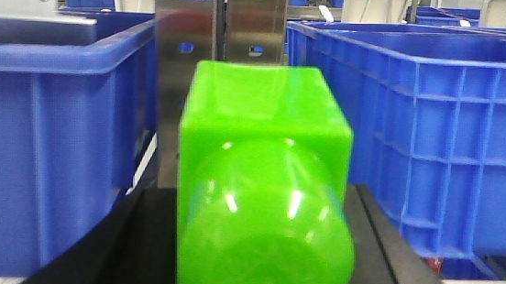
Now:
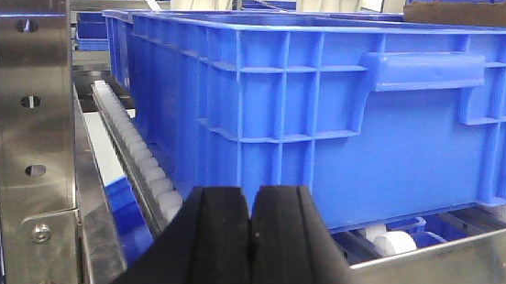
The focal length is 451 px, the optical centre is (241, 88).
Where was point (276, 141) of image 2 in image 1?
[445, 161]
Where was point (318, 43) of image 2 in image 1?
[494, 78]
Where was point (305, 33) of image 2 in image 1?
[482, 68]
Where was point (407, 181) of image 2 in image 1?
out of view
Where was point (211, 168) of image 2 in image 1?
[381, 176]
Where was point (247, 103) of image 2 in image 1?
[421, 125]
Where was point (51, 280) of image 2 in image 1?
hidden
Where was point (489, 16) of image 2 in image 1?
out of view
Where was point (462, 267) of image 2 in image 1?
out of view
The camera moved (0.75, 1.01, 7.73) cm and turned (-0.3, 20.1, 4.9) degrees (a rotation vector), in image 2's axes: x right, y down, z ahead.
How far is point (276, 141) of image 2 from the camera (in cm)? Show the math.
Match in image 1: (445, 161)
Lens distortion: small
With the camera's turn undone = (445, 161) rotated by (0.3, -20.1, -4.9) degrees = (279, 143)
Parallax in x = 279 − 276 = 3 px, too small to triangulate
Depth by eye ≈ 31.2 cm
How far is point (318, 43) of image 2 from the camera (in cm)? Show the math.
Match in image 1: (494, 78)
Lens distortion: small
With the camera's turn undone = (494, 78) rotated by (0.3, -20.1, -4.9) degrees = (313, 64)
Parallax in y = 64 − 43 = 21 px
Pixels from centre = 64 − 88 = -24 px
Depth = (focal length × move down − pixels from centre × move ahead) ÷ parallax = (451 × 1.01 − (-24) × 7.73) ÷ 21 = (455.51 − (-185.52)) ÷ 21 = 641.03 ÷ 21 = 30.5 cm
